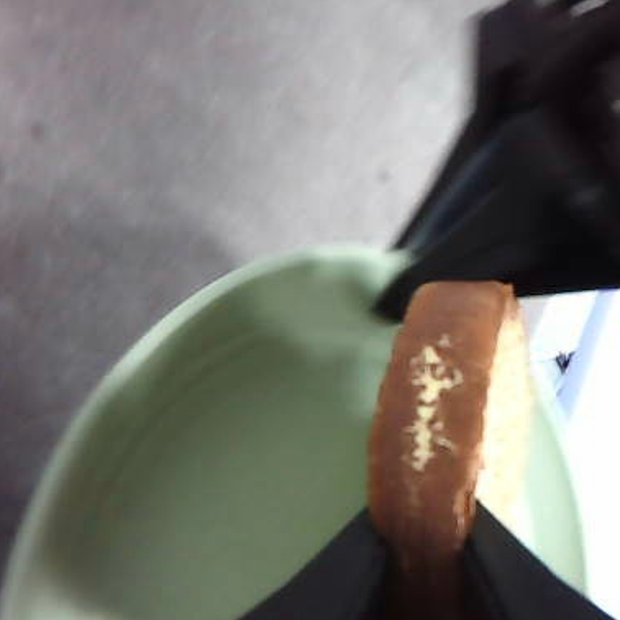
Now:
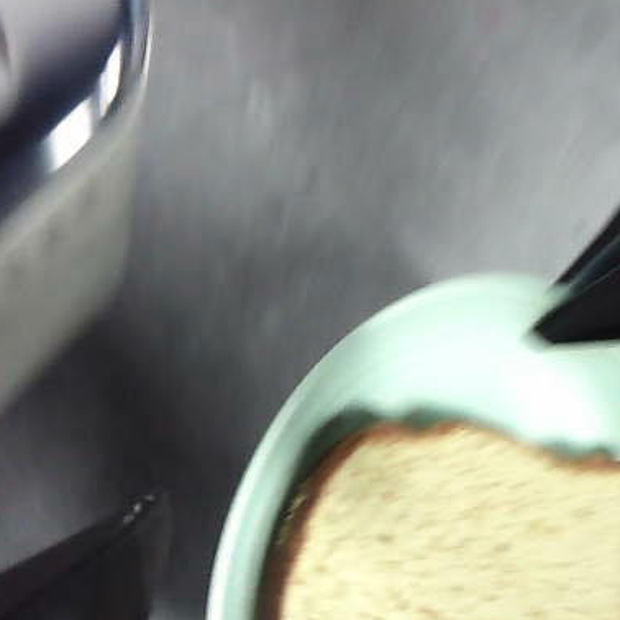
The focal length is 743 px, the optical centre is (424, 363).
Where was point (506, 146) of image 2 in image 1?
[284, 85]
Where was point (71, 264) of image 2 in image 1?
out of view
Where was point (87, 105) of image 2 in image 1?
out of view
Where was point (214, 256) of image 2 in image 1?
out of view
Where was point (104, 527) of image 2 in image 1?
on the gripper
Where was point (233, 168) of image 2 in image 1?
out of view
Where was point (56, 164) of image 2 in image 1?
out of view
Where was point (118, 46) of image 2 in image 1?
out of view
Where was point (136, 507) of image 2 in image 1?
on the gripper
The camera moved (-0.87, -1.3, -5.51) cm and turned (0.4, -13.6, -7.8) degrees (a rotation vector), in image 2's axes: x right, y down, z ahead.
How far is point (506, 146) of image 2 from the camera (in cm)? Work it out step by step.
Match in image 1: (284, 85)
Lens distortion: small
With the camera's turn undone = (284, 85) rotated by (-0.4, 13.6, 7.8) degrees = (500, 89)
Disparity in y = 89 - 146 = -57 px
Pixels from centre = 89 - 363 = -274 px
Depth = (focal length * move down - pixels from centre * move ahead) / disparity = (743 * (-1.3) - (-274) * (-5.51)) / (-57) = (-965.9 - 1509.74) / (-57) = -2475.64 / (-57) = 43.4 cm
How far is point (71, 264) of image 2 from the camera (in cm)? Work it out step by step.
Match in image 1: out of view, so can't triangulate
Estimated depth ≈ 23.4 cm
